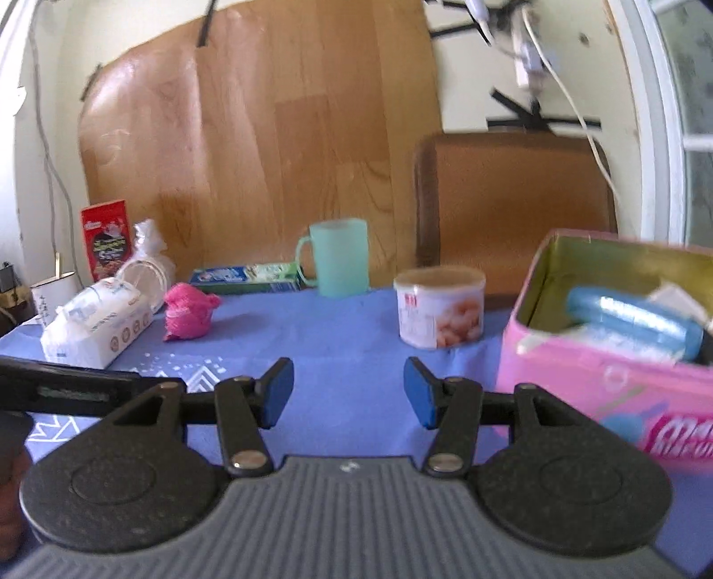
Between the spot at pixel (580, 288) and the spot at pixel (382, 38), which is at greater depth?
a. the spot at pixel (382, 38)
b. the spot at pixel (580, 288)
a.
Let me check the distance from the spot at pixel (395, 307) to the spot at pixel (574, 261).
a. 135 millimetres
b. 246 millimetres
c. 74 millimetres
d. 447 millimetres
b.
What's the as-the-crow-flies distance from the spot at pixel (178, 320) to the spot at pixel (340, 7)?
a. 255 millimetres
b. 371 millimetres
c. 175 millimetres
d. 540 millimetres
d.
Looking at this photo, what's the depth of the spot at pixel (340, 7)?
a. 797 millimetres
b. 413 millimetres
b.
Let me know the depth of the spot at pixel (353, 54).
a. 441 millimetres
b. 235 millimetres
a.
